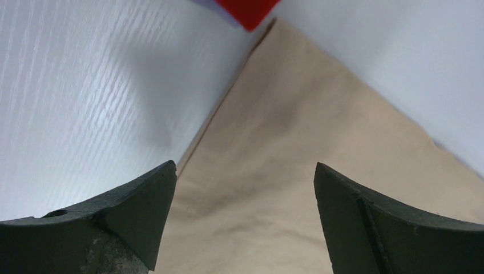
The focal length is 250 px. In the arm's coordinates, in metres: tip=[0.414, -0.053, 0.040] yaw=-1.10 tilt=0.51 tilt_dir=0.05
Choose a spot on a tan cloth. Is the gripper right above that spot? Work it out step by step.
Tan cloth: pixel (299, 117)
Going straight down, the gripper lands at: (236, 149)
Error right in the image ≈ 0.045 m
Error up in the image ≈ 0.021 m
Image right, in the arm's axes = (cos(yaw), sin(yaw)) = (cos(-1.10), sin(-1.10)) = (0.454, -0.891)
Image up, in the arm's axes = (-sin(yaw), cos(yaw)) = (0.891, 0.454)
Move = error right · image right + error up · image up = 0.045 · (0.454, -0.891) + 0.021 · (0.891, 0.454) = (0.039, -0.031) m
Goal = tip + move = (0.414, -0.053) + (0.039, -0.031) = (0.453, -0.084) m
Distance to move = √(0.039² + (-0.031)²) = 0.050 m
Lined up (within 0.02 m)? 0.050 ≥ 0.02, so no
